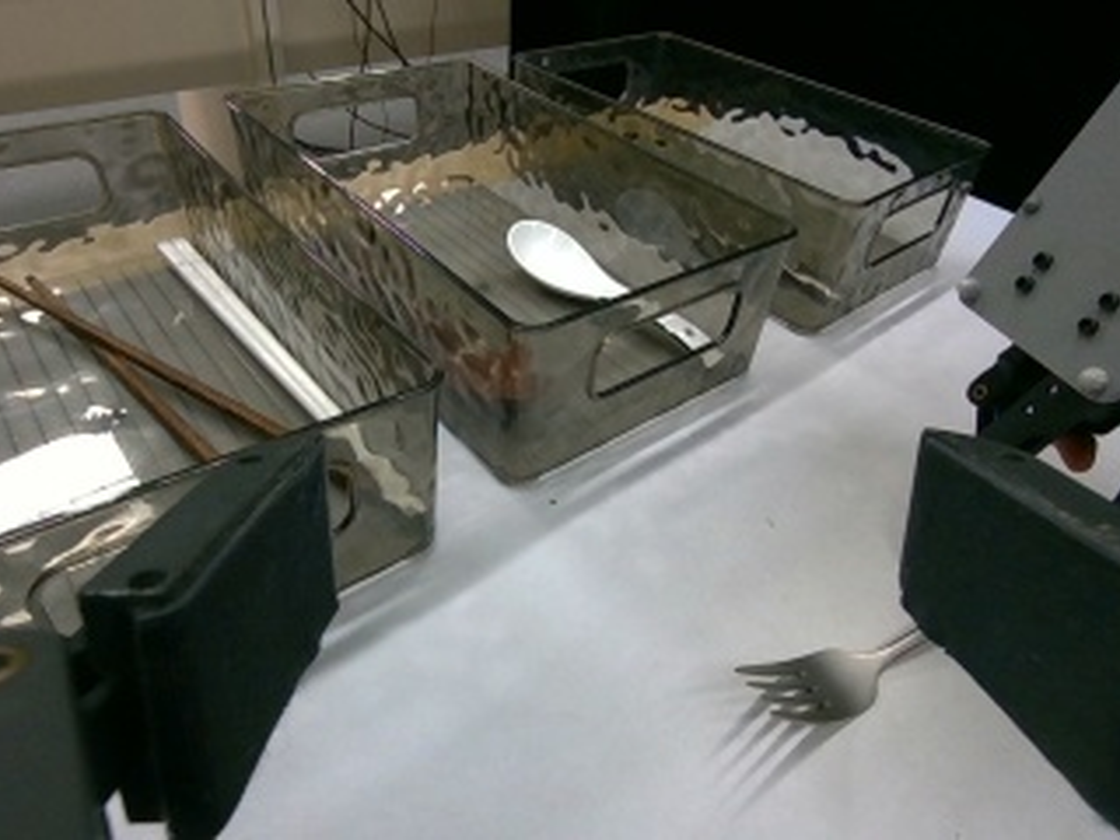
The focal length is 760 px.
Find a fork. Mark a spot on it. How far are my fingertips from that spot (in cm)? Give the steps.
Where the fingertips would meet: at (624, 470), depth ≈ 11.4 cm
Fork: at (820, 687), depth ≈ 24.2 cm
Ahead = object depth − fingertip depth = 24.2 − 11.4 = 12.8 cm
Right of the fingertips ≈ 7.4 cm
Down from the fingertips ≈ 7.8 cm
Total distance = √(ahead² + right² + down²) = √(12.8² + 7.4² + 7.8²) = 16.7 cm
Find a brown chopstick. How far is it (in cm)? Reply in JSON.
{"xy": [43, 302], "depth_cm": 34.6}
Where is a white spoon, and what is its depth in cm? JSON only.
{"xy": [551, 257], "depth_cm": 40.7}
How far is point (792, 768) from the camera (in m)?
0.23
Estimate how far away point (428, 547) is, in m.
0.27
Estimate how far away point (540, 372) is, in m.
0.27
